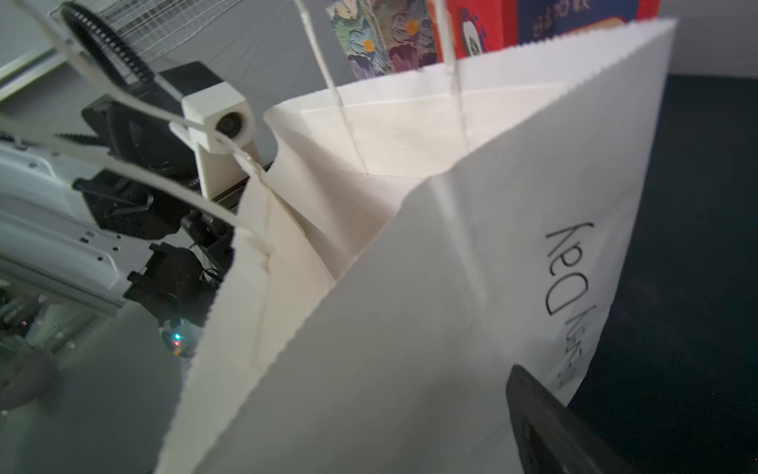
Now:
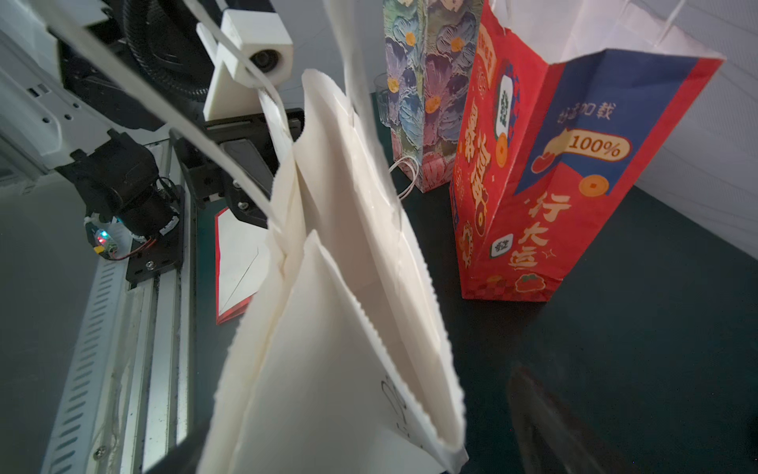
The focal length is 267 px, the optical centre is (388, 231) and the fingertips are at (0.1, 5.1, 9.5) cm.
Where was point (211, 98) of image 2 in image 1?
[203, 179]
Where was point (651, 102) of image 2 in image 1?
out of view
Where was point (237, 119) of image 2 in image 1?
[232, 188]
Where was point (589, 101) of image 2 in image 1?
[559, 2]
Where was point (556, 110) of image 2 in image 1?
[528, 23]
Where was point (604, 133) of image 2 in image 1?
[590, 23]
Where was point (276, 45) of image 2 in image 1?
[233, 107]
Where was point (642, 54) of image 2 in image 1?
out of view
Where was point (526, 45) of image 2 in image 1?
out of view
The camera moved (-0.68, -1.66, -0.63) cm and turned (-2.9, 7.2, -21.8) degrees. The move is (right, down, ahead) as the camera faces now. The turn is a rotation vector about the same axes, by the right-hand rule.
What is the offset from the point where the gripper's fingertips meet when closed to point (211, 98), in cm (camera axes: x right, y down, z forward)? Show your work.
In image 1: (203, 179)
Lens distortion: small, but non-square pixels can throw off triangulation
Depth by eye ≈ 17.7 cm
Right of the camera ≈ -11.8 cm
Down from the camera ≈ -8.2 cm
From the fingertips = (right, down, depth) - fingertips = (-11.8, -8.2, 17.7) - (0.1, 5.1, 9.5) = (-11.9, -13.3, 8.2) cm
If I closed now, would that point be between the fingertips? no
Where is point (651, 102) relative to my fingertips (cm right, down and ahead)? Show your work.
In image 1: out of view, so can't triangulate
Depth by eye ≈ 17.7 cm
Right of the camera ≈ 17.5 cm
Down from the camera ≈ -7.9 cm
From the fingertips = (right, down, depth) - fingertips = (17.5, -7.9, 17.7) - (0.1, 5.1, 9.5) = (17.4, -13.0, 8.2) cm
If I closed now, would that point be between the fingertips? no
